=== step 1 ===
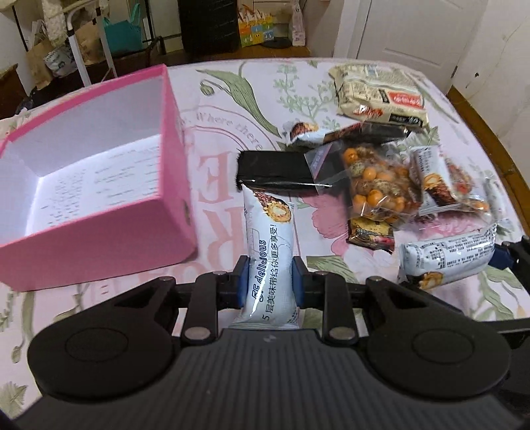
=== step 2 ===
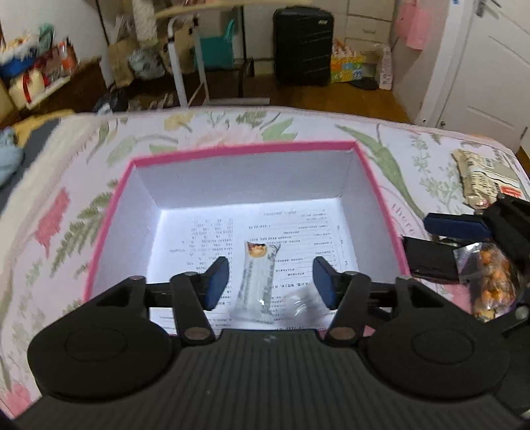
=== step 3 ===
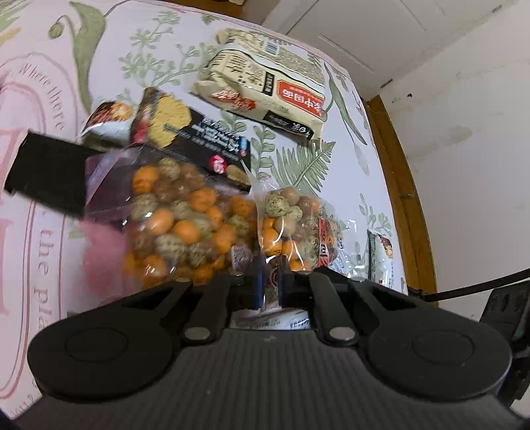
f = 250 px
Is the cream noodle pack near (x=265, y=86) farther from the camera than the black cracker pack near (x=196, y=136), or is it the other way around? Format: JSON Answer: {"result": "cream noodle pack"}
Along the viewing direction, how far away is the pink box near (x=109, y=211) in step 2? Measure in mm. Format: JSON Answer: {"result_mm": 238}
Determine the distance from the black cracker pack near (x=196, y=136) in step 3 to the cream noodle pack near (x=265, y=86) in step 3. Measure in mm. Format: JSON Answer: {"result_mm": 110}
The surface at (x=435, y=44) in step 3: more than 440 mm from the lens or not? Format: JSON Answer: {"result": true}
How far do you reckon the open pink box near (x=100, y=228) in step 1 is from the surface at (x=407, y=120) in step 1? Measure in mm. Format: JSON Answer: {"result_mm": 428}
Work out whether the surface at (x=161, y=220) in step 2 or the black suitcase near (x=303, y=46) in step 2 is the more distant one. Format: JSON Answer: {"result": "black suitcase near (x=303, y=46) in step 2"}
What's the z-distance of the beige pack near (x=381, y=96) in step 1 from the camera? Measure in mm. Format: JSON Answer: {"result_mm": 343}
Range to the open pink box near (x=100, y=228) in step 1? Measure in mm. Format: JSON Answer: {"result_mm": 147}
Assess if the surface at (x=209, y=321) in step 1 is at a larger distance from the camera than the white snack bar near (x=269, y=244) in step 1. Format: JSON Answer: {"result": false}
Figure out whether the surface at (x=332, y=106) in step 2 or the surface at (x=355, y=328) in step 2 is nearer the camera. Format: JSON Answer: {"result": "surface at (x=355, y=328) in step 2"}
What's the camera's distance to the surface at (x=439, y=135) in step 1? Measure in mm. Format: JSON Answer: {"result_mm": 362}
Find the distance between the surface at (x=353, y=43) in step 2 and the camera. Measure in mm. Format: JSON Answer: {"result_mm": 1413}
